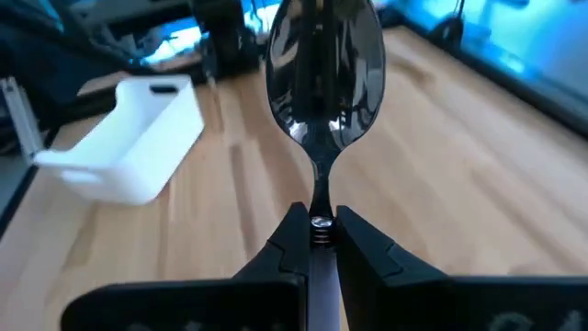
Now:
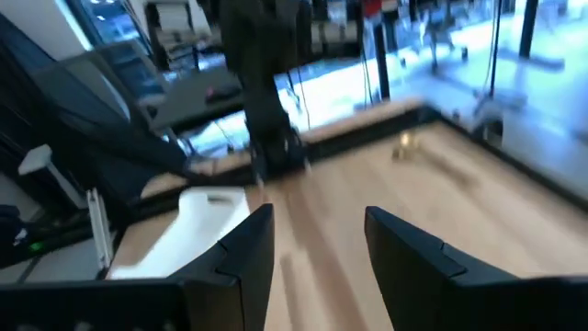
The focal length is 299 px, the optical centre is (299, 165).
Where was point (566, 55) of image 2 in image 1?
out of view
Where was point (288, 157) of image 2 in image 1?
[241, 52]
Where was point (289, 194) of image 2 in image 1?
[242, 92]
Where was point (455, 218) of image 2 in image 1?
[407, 108]
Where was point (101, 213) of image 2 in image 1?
[24, 107]
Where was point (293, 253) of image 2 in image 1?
[243, 141]
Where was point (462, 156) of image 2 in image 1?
[421, 56]
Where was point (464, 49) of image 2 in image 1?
out of view
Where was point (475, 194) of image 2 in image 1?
[429, 89]
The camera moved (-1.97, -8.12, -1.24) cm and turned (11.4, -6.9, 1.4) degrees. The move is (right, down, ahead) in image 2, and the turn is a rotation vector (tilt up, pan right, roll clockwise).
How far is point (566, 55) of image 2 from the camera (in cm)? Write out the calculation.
Same point in image 1: out of view, so can't triangulate
Estimated depth: about 262.0 cm
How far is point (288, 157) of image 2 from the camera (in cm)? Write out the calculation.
Same point in image 1: (241, 52)
Lens distortion: small
With the camera's turn undone = (241, 52) rotated by (-11.4, 6.9, -1.4) degrees = (278, 118)
Parallax in y = 118 - 157 = -39 px
Pixels from centre = 118 - 165 = -47 px
Depth = (focal length * move down - pixels from centre * move ahead) / parallax = (299 * (-8.12) - (-47) * (-1.24)) / (-39) = (-2427.88 - 58.28) / (-39) = -2486.16 / (-39) = 63.7 cm
